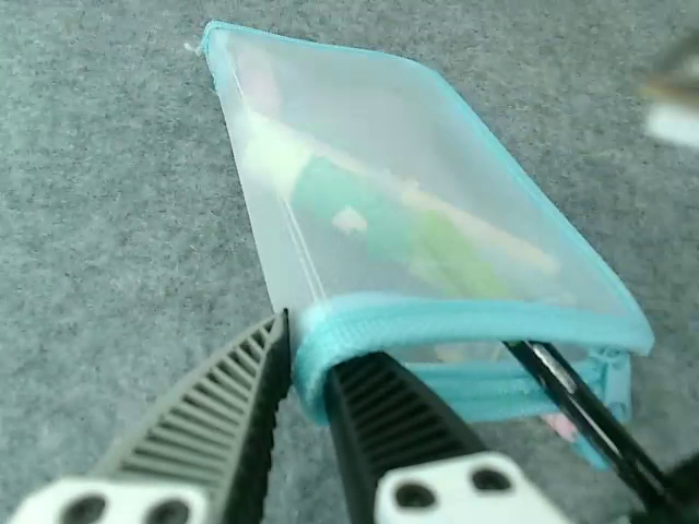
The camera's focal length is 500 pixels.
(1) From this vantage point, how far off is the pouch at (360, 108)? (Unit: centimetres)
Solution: 22.0 cm
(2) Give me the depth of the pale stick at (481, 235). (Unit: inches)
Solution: 7.6 in
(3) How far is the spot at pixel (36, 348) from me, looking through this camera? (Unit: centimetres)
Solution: 18.1 cm
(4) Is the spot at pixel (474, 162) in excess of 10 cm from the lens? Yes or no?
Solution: yes
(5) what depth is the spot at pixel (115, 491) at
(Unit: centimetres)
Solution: 7.2 cm
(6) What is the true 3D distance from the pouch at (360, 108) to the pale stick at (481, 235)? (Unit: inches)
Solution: 3.1 in
